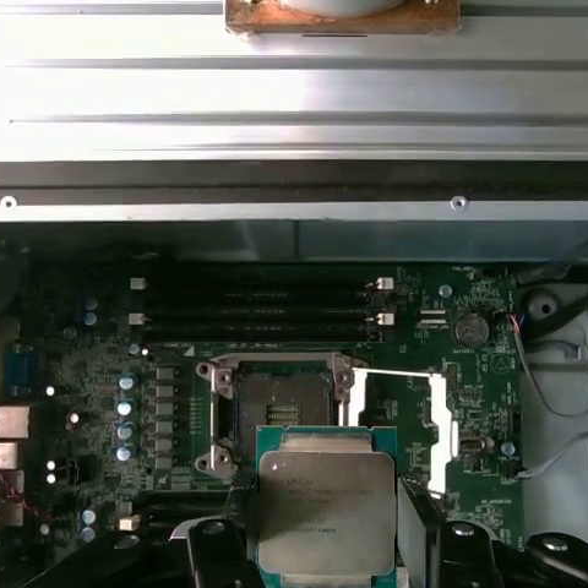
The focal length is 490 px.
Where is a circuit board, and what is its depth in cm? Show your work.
Location: (115, 333)
Edges: (3, 387), (519, 407)
Apparent size = √((519 − 3)² + (407 − 387)²) = 516 px
Actual size ≈ 30.4 cm
Depth = focal length × actual size ÷ apparent size = 490 × 30.4 ÷ 516 = 28.9 cm
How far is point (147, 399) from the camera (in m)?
0.29
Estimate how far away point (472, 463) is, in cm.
28.6
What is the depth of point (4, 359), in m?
0.28
